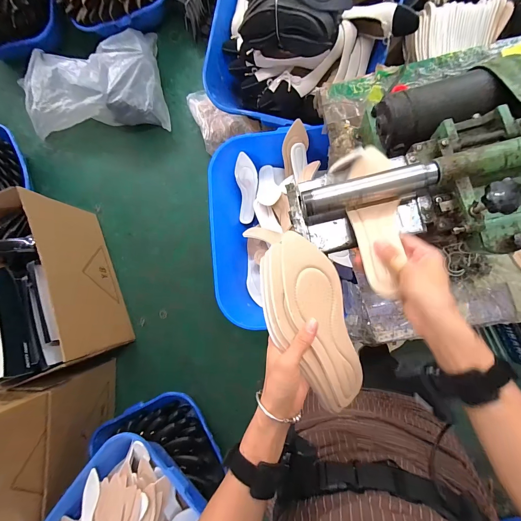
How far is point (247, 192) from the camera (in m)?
0.925
